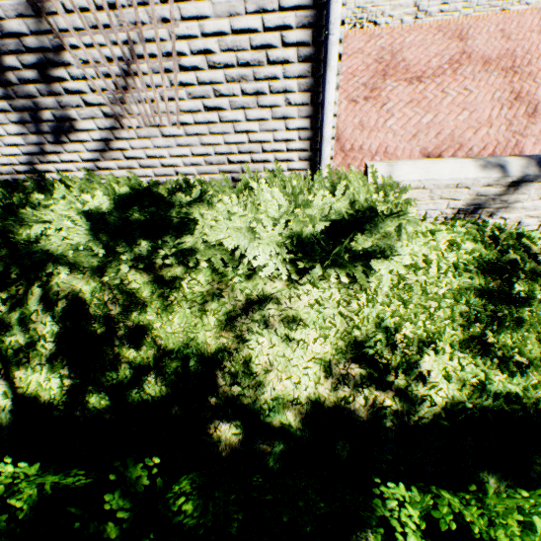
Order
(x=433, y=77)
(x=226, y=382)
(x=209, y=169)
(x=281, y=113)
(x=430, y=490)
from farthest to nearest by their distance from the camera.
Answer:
(x=433, y=77)
(x=209, y=169)
(x=226, y=382)
(x=281, y=113)
(x=430, y=490)

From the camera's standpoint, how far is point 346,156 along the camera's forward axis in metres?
4.44

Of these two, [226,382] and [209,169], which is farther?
[209,169]

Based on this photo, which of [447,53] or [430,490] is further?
[447,53]

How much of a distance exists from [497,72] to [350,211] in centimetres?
490

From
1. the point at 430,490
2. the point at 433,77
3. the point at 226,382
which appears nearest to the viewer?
the point at 430,490

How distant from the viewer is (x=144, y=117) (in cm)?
314

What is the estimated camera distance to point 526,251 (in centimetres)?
382

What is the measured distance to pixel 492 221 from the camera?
3.94 meters

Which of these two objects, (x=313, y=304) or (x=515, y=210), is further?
(x=515, y=210)

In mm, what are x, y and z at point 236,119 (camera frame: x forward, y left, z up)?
(3149, 337, 1466)

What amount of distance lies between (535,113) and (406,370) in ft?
15.1

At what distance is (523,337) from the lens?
3344 millimetres

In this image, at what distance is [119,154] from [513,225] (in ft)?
15.6

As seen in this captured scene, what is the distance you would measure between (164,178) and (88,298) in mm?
1637

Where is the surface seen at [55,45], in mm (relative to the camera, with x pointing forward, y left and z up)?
(2722, 1814, 1887)

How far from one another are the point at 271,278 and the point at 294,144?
1432mm

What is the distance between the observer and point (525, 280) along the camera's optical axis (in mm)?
3616

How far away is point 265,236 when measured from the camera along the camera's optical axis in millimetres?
3203

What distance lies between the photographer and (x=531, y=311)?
11.3ft

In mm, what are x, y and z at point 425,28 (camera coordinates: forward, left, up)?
(6561, -3089, 4840)

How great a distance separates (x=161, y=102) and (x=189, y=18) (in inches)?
29.4

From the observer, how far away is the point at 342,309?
11.3 ft
